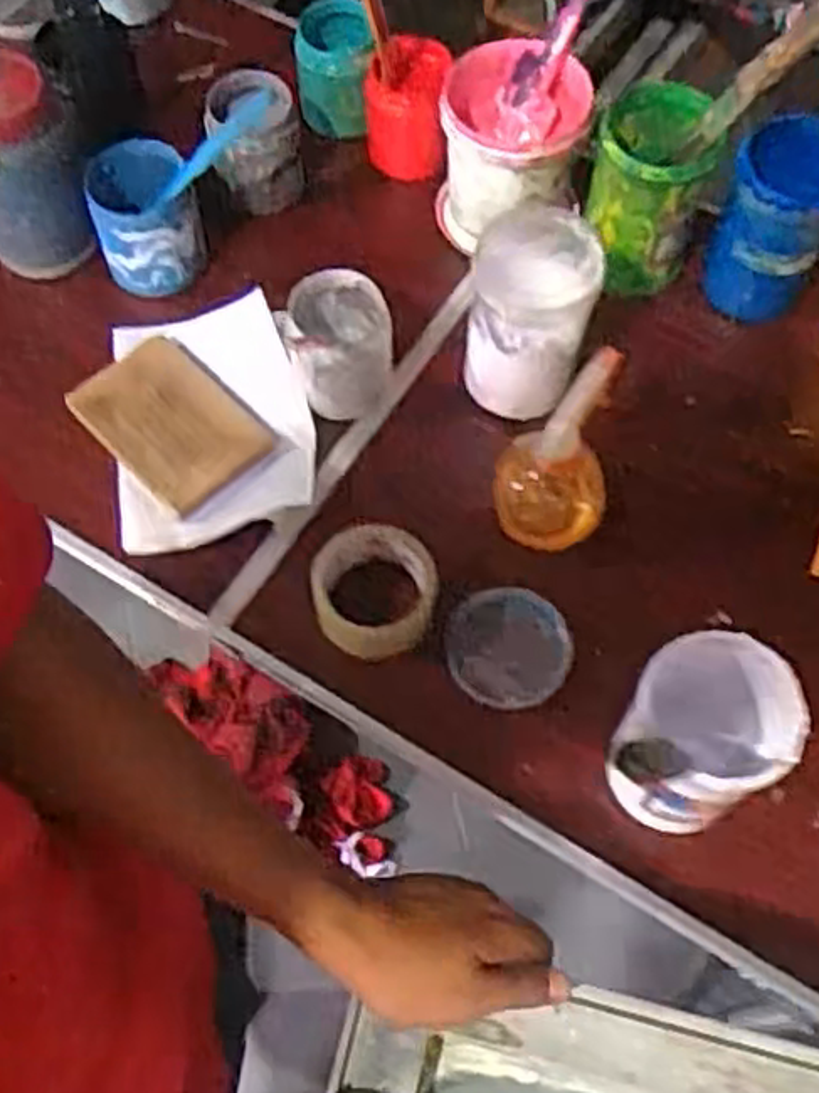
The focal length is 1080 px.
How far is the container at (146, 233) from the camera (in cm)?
93.9
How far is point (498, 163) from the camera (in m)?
0.902
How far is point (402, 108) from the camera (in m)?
0.968
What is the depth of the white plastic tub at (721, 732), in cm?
72.6
